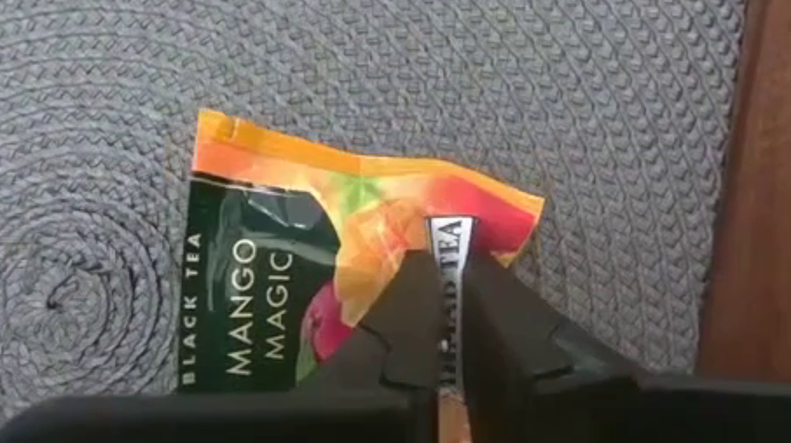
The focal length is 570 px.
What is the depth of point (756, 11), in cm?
11.5
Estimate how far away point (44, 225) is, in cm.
10.1
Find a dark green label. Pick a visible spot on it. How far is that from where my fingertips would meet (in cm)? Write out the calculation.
Where the fingertips would meet: pixel (443, 278), depth: about 10.9 cm
Dark green label: pixel (259, 239), depth: about 10.3 cm
Ahead = object depth - fingertip depth = 10.3 - 10.9 = -0.6 cm
Right of the fingertips: about -3.4 cm
Down from the fingertips: about -0.8 cm
Straight-line distance = sqrt(ahead^2 + right^2 + down^2) = sqrt((-0.6)^2 + (-3.4)^2 + (-0.8)^2) = 3.5 cm
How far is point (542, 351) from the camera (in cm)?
6.7
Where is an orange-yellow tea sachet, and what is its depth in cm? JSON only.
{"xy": [309, 213], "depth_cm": 10.4}
